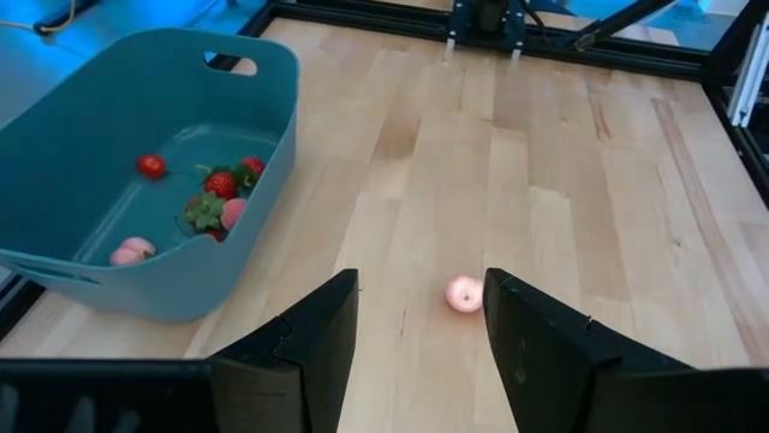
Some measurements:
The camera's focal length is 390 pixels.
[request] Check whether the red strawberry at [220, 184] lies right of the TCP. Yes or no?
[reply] no
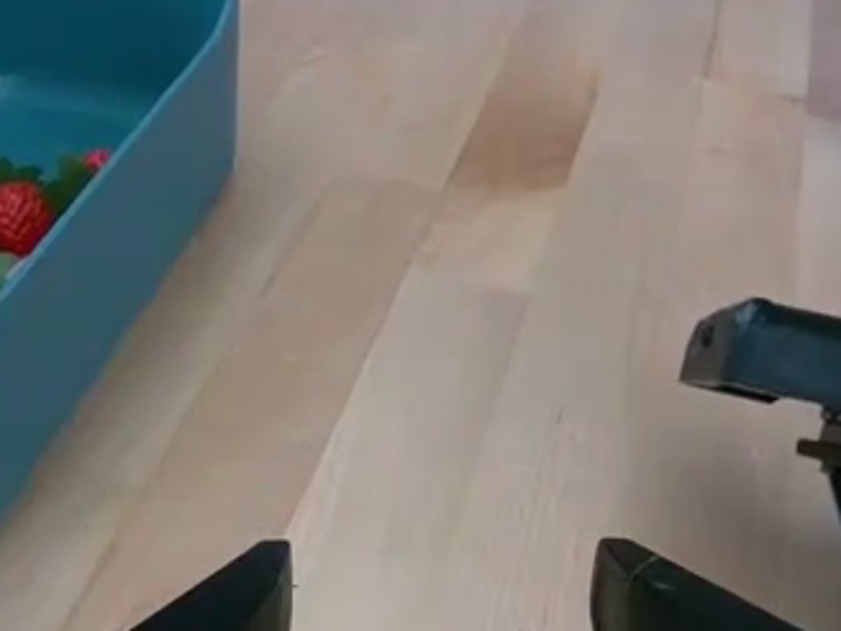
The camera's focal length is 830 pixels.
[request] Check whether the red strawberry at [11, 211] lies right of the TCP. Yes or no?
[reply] no
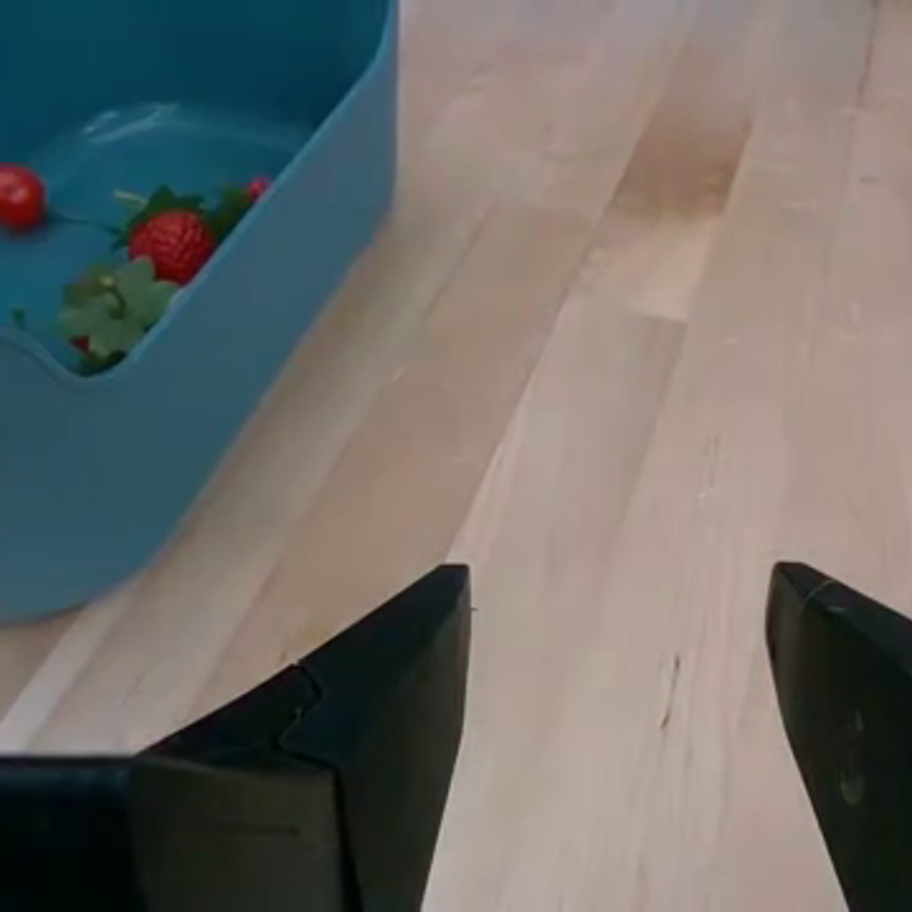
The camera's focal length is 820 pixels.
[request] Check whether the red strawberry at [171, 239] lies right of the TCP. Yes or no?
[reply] no
